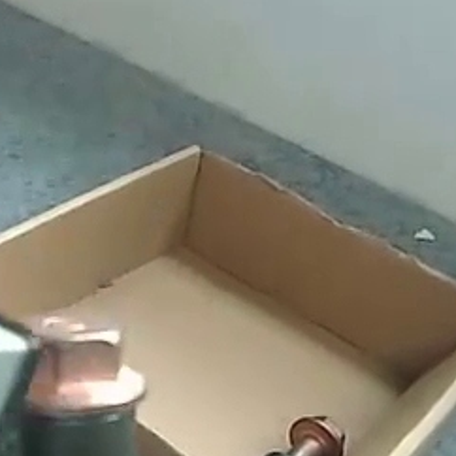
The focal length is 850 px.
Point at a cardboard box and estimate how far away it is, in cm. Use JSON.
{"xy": [266, 313], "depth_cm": 37.2}
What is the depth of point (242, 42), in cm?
51.1
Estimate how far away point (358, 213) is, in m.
0.460
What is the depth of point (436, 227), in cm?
46.2
